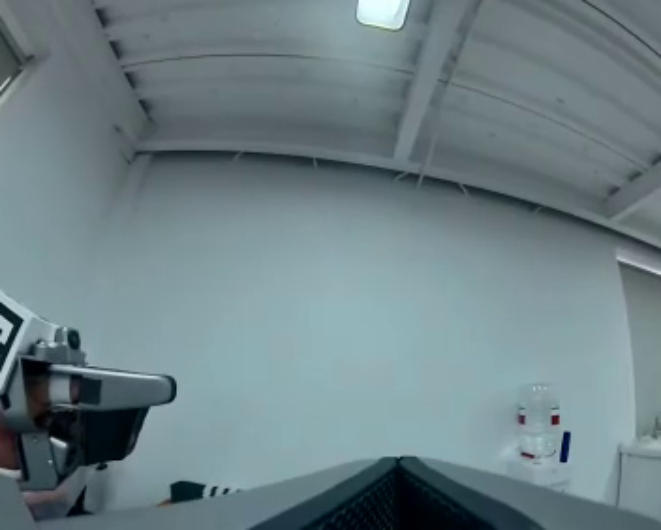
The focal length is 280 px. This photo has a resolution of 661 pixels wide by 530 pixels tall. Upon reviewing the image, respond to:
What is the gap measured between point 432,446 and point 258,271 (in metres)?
1.436

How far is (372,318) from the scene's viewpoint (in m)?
1.604

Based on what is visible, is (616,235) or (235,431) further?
(616,235)

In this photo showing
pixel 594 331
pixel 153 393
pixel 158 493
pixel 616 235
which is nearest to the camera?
pixel 153 393

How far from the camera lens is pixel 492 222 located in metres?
1.905

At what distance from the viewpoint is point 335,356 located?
1.519 meters

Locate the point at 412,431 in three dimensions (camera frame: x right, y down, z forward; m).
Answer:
(0.421, 0.906, 1.332)

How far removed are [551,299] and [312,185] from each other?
1.894 meters

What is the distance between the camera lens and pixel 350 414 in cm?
138.5

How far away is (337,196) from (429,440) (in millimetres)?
1644

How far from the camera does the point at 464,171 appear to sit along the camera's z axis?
72.52 inches

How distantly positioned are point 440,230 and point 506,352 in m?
0.936

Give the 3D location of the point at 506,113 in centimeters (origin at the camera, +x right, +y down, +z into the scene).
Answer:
(104.0, -101.2, 152.3)

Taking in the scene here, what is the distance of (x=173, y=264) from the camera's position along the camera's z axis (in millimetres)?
1764

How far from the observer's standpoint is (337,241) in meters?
1.813

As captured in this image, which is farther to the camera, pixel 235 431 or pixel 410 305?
pixel 410 305

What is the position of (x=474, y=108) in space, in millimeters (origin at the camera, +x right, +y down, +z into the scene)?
(836, -1021, 1569)

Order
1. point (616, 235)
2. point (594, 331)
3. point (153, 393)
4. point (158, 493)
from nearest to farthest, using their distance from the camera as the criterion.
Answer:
point (153, 393) → point (158, 493) → point (594, 331) → point (616, 235)

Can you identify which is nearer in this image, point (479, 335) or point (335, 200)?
point (479, 335)

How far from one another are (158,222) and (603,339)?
3.380 meters

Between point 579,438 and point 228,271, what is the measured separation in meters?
2.594

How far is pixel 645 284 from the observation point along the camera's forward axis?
184.5 cm

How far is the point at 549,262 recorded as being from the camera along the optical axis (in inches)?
70.04
